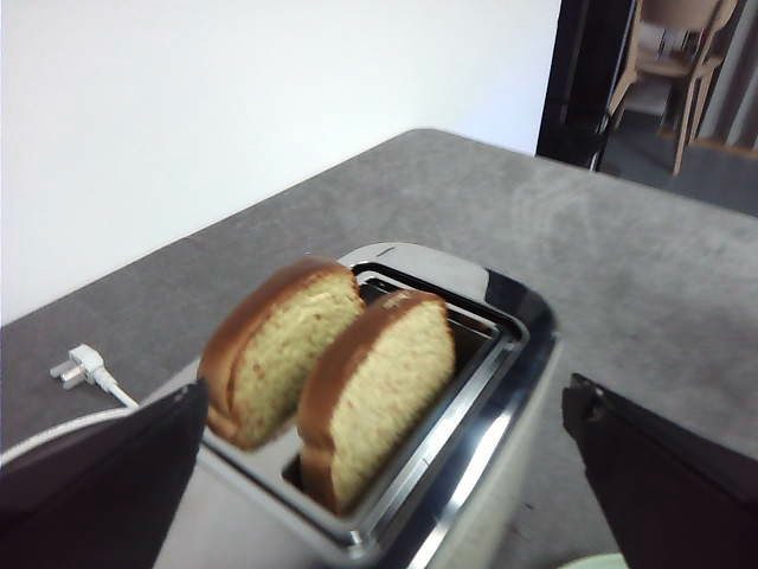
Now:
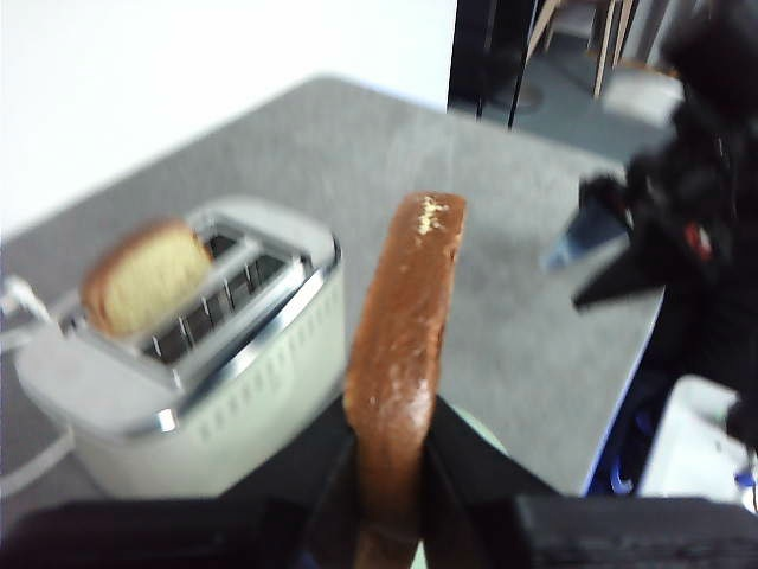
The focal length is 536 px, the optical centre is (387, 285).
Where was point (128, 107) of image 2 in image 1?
[226, 148]
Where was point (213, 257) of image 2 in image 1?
hidden
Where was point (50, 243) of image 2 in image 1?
[126, 297]
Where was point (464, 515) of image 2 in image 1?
on the gripper
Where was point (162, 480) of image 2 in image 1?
out of view
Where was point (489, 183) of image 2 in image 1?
[642, 246]
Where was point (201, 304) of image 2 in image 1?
hidden
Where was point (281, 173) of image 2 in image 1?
[389, 227]
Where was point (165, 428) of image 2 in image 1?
out of view
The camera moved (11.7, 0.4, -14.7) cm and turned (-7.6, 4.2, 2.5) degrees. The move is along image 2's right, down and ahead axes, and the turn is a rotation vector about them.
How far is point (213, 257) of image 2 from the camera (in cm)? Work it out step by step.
Same point in image 1: hidden, so can't triangulate
Depth ≈ 46.2 cm
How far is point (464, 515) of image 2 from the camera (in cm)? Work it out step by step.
Same point in image 1: it moves with the camera, so can't triangulate
Depth ≈ 7.6 cm
